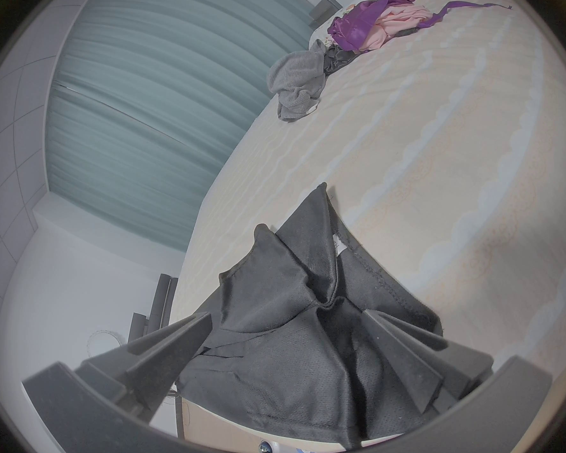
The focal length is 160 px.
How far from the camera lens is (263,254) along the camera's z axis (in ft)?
0.700

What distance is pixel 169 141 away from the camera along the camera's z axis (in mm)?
1310

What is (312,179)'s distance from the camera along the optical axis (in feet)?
0.708

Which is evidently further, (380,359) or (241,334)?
(241,334)

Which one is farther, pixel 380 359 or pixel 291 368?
pixel 291 368

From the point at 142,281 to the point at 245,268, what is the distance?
2.534 metres

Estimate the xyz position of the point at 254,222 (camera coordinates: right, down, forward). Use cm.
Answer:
(-5.3, -0.8, 30.4)

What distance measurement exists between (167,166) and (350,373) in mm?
2019

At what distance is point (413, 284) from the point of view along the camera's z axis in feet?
0.274

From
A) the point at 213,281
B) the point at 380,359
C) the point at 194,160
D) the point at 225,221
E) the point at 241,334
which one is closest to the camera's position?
the point at 380,359

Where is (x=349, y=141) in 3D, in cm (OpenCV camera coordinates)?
(8.4, -10.8, 18.7)

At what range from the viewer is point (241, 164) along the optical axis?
64.8 centimetres

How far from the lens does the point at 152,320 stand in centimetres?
149.2

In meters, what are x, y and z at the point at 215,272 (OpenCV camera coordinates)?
(-0.162, 0.110, 0.372)

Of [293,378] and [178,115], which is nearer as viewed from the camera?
[293,378]

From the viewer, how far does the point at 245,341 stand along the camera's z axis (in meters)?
0.173

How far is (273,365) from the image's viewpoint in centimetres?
10.9

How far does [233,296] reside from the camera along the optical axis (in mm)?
232

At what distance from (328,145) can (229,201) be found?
15.87 inches

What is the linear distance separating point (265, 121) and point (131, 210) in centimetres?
218.2

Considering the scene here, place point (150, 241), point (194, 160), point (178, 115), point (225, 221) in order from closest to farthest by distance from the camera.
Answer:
point (225, 221) → point (178, 115) → point (194, 160) → point (150, 241)

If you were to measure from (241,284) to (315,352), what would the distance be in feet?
0.518

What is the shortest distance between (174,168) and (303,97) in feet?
5.669
